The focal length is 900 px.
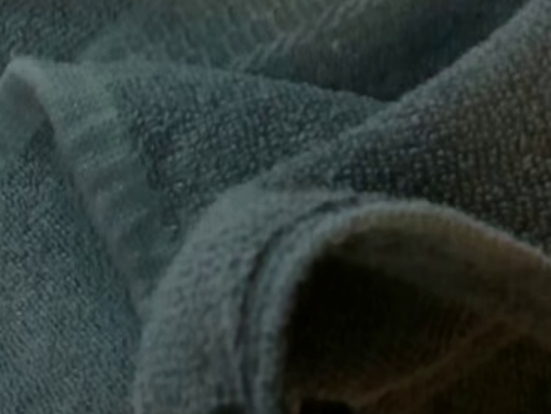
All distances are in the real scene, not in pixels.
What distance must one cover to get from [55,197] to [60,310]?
0.019 metres

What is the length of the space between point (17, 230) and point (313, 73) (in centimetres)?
5.5

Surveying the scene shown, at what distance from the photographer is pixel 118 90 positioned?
140 millimetres

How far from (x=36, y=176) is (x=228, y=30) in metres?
0.040

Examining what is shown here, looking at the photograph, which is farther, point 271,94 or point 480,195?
point 271,94

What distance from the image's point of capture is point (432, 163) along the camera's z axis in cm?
11.3

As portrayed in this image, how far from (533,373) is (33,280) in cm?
7.8

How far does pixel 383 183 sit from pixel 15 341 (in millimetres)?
69

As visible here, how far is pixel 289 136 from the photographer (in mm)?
130

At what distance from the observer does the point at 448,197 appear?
113mm

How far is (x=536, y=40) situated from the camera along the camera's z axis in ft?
0.381

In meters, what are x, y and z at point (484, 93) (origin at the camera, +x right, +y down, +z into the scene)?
(0.026, -0.014, 0.115)

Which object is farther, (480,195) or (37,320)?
(37,320)

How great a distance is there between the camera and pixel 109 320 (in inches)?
5.53

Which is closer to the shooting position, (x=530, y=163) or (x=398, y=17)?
(x=530, y=163)

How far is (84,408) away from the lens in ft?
0.456

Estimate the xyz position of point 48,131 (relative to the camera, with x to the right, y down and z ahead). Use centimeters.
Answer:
(-3.7, -1.2, 14.9)

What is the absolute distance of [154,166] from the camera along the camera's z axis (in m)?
0.134

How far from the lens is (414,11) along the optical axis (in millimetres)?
139

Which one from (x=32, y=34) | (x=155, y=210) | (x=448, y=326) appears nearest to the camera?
(x=448, y=326)

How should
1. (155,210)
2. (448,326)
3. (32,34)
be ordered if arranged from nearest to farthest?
(448,326) → (155,210) → (32,34)

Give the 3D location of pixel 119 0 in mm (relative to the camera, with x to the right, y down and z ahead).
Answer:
(-27, -35, 157)

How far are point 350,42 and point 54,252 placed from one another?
2.28 inches
